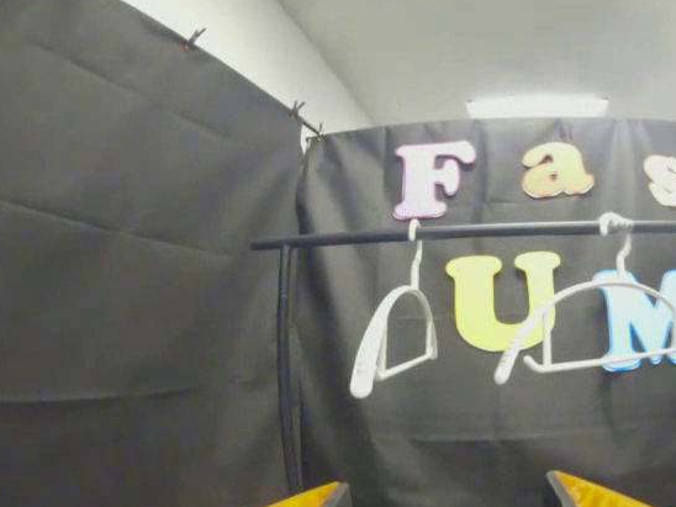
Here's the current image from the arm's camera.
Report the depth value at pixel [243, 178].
127.1 centimeters
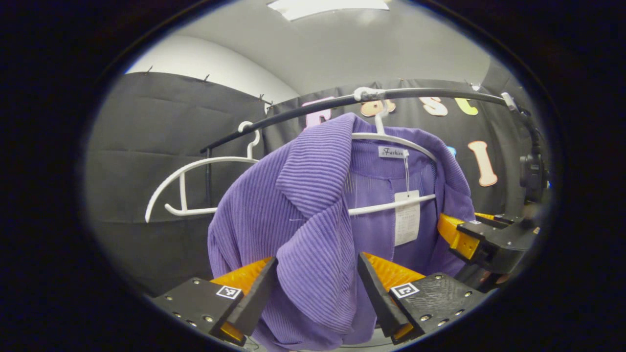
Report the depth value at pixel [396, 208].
19.9 centimeters
